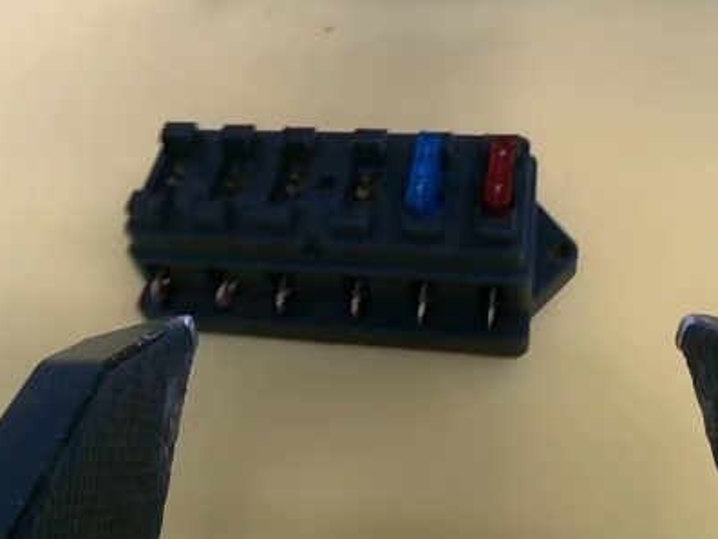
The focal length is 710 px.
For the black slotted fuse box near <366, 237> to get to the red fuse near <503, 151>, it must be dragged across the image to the right.
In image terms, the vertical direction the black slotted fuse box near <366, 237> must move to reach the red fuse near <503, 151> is up.
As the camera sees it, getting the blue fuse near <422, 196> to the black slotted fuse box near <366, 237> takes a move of 0.5 in left, 0.3 in down and 0.0 in forward.
